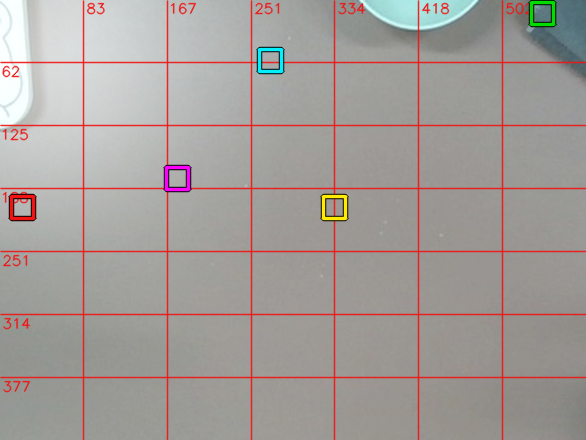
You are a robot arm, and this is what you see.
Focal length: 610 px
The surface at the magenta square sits 59 centimetres from the camera.
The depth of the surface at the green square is 49 centimetres.
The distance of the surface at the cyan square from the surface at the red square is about 27 centimetres.
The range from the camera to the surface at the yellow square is 56 centimetres.
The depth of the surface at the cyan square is 56 centimetres.
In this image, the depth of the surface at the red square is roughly 62 centimetres.
